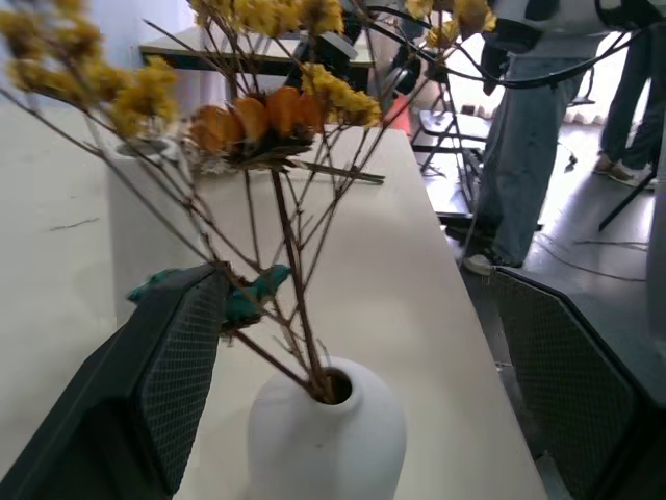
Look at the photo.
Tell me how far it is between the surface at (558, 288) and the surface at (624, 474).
about 0.032 m
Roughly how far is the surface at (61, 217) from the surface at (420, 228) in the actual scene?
about 0.403 m
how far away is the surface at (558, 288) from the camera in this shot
about 0.080 m
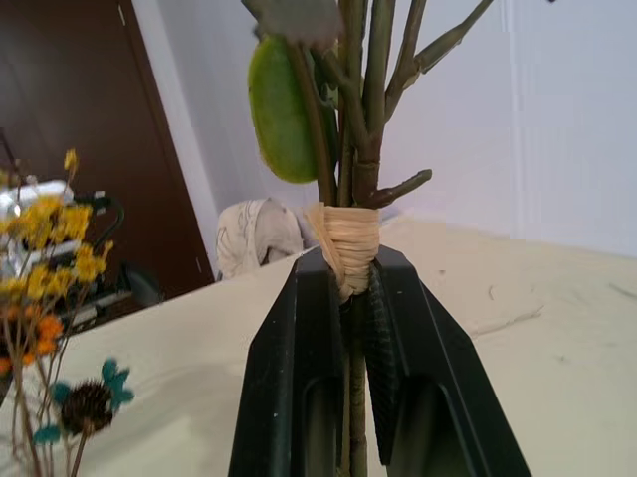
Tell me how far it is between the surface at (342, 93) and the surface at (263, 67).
about 0.018 m
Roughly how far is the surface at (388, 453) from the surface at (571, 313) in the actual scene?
about 0.447 m
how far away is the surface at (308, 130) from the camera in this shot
about 0.082 m
